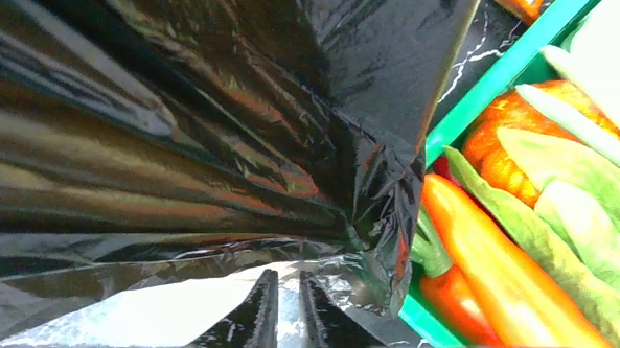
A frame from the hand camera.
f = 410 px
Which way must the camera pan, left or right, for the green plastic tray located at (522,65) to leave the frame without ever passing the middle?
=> Left
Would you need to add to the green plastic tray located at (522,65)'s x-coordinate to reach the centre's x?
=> No
